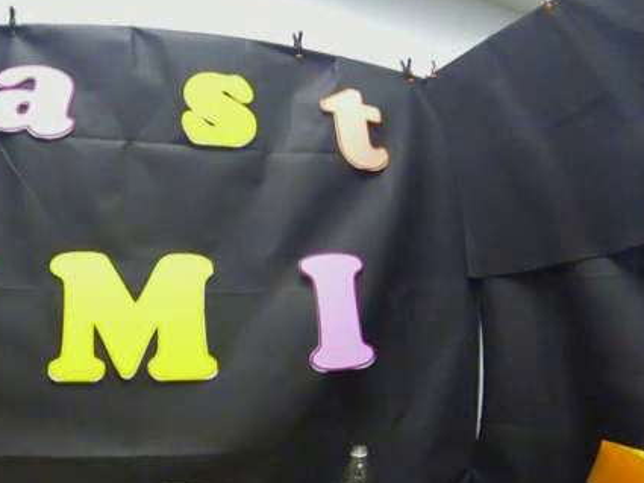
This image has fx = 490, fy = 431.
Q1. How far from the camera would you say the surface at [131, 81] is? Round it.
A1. 3 feet

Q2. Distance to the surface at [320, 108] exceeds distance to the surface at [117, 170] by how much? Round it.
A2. 1 foot

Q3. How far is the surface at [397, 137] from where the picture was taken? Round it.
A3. 4 feet

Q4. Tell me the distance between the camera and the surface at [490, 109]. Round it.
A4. 4 feet

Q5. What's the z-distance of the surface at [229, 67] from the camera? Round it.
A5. 4 feet

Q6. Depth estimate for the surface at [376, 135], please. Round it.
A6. 4 feet

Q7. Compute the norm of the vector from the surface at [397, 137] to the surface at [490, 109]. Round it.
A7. 1 foot

